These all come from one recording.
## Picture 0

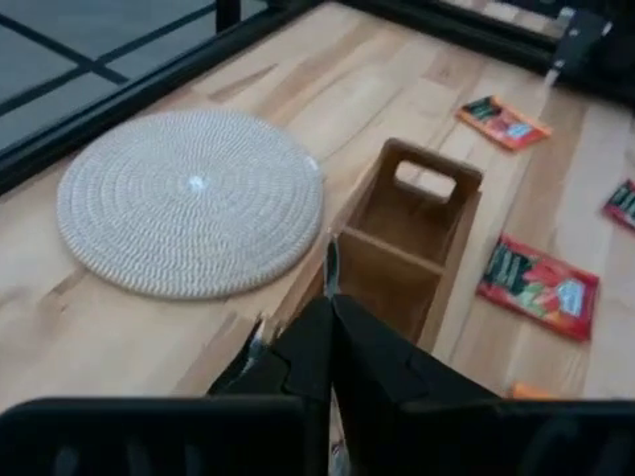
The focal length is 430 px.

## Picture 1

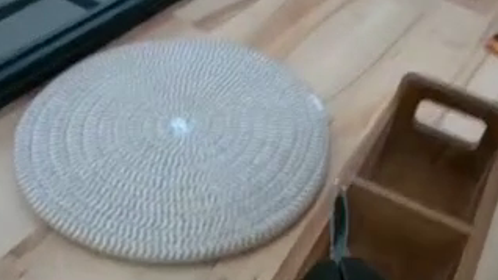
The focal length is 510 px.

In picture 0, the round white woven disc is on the left.
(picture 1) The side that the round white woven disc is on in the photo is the left.
